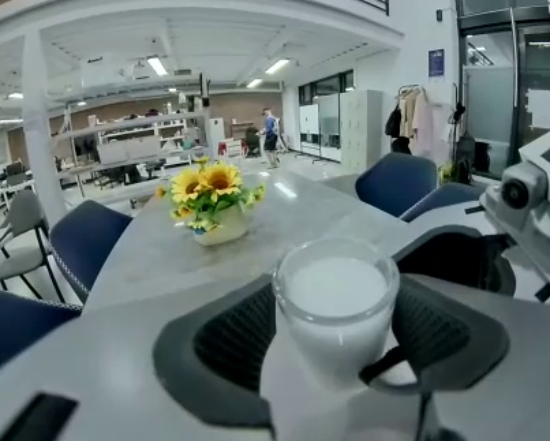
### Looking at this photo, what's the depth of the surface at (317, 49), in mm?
~3461 mm

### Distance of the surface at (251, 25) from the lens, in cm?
~245.6 cm

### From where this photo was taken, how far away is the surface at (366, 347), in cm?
~7.9 cm

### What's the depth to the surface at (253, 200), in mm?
~432 mm

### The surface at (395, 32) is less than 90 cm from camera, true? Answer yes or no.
no

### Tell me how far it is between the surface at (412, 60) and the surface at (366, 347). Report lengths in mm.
~4236 mm

